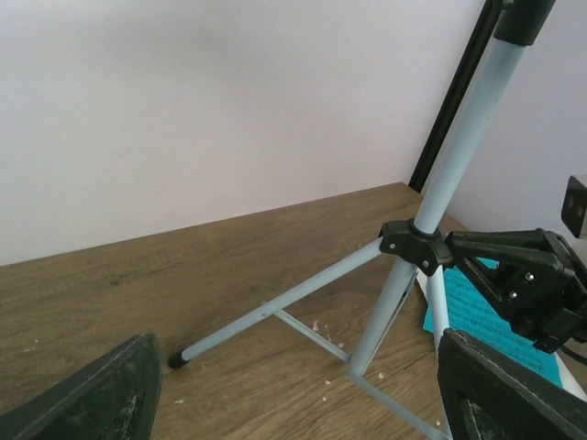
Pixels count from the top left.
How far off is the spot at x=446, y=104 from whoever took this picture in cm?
The depth of the spot at x=446, y=104 is 85.7 centimeters.
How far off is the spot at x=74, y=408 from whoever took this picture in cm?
The depth of the spot at x=74, y=408 is 6.0 centimeters.
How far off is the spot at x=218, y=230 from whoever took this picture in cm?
The depth of the spot at x=218, y=230 is 67.2 centimeters.
